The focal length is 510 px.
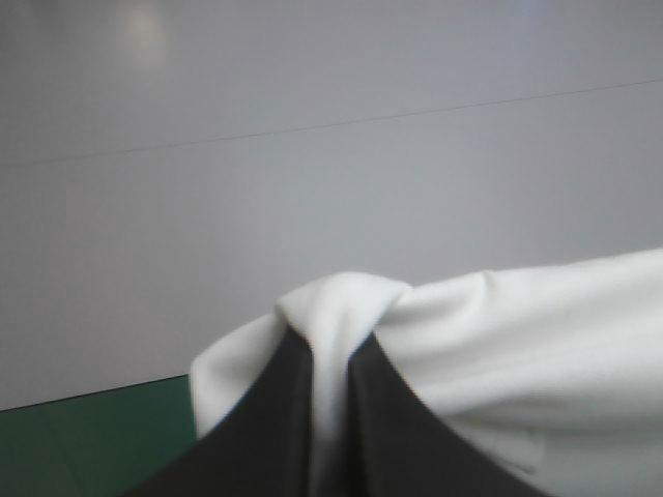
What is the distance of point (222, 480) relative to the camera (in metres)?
0.061

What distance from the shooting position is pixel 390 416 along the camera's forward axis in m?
0.078

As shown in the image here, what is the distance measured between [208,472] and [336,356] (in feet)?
0.143

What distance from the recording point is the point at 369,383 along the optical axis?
0.088m

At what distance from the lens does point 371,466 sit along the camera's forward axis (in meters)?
0.065

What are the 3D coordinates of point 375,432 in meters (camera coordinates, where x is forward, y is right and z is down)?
(0.073, 0.007, 0.030)

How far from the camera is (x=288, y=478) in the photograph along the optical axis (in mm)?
61

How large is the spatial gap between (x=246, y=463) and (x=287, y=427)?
1.1 centimetres

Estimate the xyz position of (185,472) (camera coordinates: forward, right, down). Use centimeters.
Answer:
(6.3, -1.7, 3.0)

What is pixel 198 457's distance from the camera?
6.7 cm

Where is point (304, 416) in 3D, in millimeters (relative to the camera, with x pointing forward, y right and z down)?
(82, -4, 31)

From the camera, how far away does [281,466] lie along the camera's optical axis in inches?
2.53

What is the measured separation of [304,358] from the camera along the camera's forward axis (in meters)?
0.097

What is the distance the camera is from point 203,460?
2.59 inches
